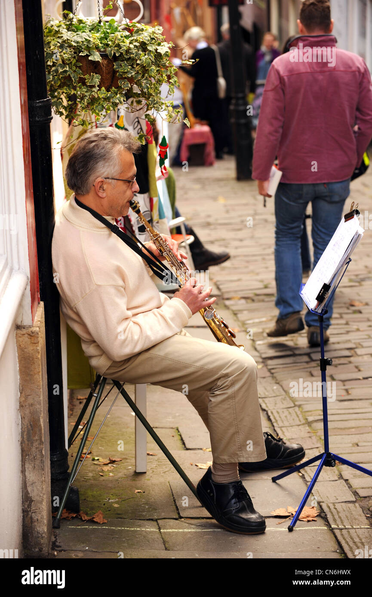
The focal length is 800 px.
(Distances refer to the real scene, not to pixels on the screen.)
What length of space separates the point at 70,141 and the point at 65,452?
157 centimetres

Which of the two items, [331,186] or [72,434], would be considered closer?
[72,434]

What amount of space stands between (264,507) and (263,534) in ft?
0.79

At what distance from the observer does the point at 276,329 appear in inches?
231

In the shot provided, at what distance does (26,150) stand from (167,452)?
146 centimetres

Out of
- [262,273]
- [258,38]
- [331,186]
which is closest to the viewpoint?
[331,186]

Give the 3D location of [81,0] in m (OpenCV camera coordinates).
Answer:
(-0.64, -1.84, 4.95)

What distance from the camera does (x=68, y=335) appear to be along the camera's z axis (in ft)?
12.5

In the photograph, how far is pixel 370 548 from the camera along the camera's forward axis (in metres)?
3.34

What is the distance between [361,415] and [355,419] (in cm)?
7

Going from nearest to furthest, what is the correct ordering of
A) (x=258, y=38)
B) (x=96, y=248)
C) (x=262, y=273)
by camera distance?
(x=96, y=248) < (x=262, y=273) < (x=258, y=38)

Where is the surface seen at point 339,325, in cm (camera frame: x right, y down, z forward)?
(117, 20, 612)

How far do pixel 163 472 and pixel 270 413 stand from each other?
0.90m

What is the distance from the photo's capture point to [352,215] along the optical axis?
3455 mm

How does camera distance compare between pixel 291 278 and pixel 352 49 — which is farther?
pixel 352 49

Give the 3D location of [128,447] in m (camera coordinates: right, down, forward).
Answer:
(-0.31, 0.81, 4.36)

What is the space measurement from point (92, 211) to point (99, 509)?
1375mm

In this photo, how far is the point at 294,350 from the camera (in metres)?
5.71

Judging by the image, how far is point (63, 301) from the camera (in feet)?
11.4

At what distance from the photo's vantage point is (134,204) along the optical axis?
11.8ft

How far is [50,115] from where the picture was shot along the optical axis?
3330 millimetres

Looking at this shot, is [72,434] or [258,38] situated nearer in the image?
[72,434]

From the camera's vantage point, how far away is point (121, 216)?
3504 mm
